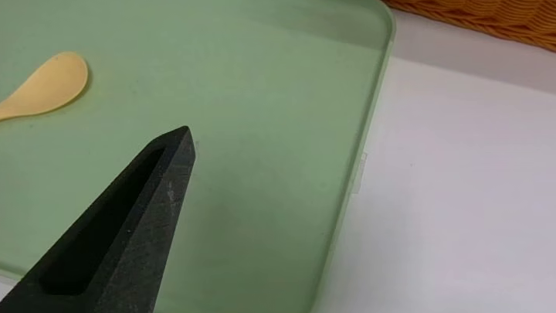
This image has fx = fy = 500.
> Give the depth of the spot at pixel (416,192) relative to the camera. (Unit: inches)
12.5
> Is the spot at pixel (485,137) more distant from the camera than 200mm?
Yep
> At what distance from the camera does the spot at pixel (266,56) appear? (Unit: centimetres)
37.7
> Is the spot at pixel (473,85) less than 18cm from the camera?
Nope
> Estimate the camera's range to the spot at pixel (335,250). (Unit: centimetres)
30.6
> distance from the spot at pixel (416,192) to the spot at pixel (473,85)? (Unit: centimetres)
9.9
